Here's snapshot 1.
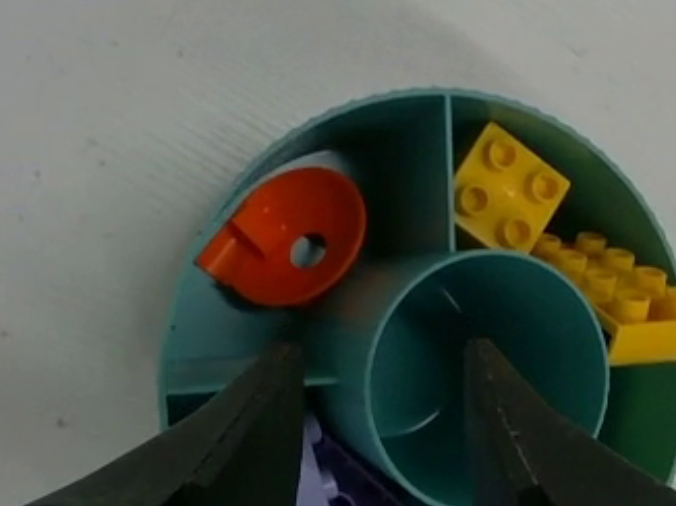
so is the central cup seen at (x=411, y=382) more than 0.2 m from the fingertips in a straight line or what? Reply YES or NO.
NO.
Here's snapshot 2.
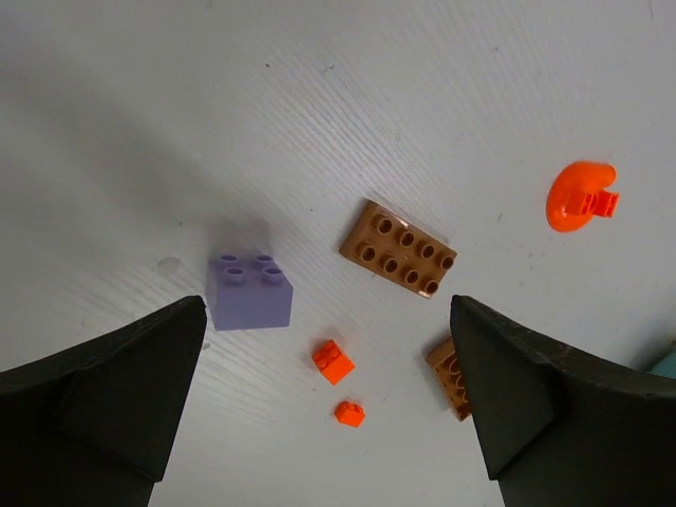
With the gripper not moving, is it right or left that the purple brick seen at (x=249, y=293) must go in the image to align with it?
right
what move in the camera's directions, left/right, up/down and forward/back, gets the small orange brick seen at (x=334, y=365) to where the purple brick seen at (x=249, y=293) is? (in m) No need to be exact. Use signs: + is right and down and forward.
[-0.03, -0.04, -0.05]
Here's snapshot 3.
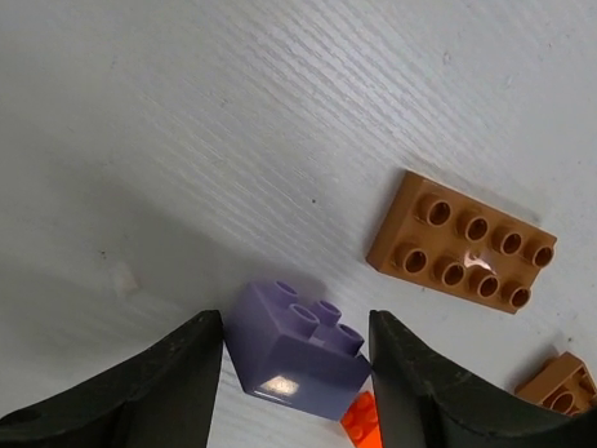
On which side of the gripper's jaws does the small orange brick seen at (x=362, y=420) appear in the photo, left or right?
right
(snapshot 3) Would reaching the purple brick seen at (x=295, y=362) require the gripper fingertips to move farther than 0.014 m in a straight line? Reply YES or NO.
YES.
